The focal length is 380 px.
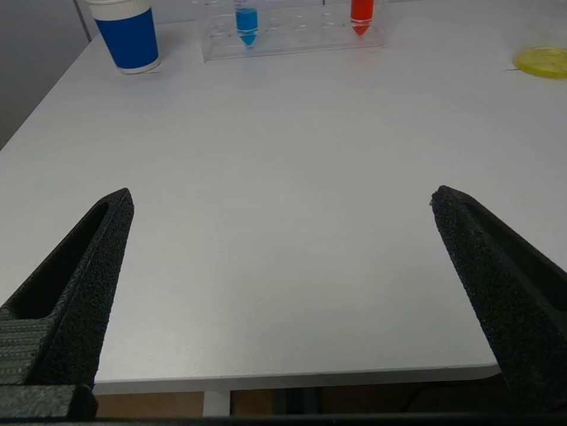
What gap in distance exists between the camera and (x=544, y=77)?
1.415 feet

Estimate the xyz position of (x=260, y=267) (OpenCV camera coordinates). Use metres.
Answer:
(-0.016, 0.038, 0.262)

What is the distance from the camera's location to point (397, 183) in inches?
12.49

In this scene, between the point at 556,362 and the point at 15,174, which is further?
the point at 15,174

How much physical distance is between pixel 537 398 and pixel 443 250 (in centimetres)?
19.8

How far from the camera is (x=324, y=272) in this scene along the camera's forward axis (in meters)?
0.257

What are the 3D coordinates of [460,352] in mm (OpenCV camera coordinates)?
(98, 77, 217)

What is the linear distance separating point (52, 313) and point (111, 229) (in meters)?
0.031

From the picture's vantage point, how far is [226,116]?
1.326ft

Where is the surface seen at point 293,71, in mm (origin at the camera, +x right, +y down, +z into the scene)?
(11, -173, 469)

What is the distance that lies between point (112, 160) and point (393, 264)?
27.1cm

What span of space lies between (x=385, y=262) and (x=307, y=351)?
83 millimetres

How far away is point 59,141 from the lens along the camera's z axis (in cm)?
38.5

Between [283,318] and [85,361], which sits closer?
[85,361]

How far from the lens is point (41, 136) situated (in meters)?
0.392

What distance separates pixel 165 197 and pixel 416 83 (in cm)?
30.4

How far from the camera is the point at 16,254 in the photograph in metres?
0.278

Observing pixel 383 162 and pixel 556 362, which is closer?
pixel 556 362

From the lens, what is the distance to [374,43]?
0.511m

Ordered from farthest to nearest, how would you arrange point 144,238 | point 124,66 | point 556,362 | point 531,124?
point 124,66 > point 531,124 > point 144,238 > point 556,362

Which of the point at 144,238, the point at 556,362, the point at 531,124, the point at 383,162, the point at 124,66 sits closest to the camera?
the point at 556,362

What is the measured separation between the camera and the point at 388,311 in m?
0.236

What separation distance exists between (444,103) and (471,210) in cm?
33.2
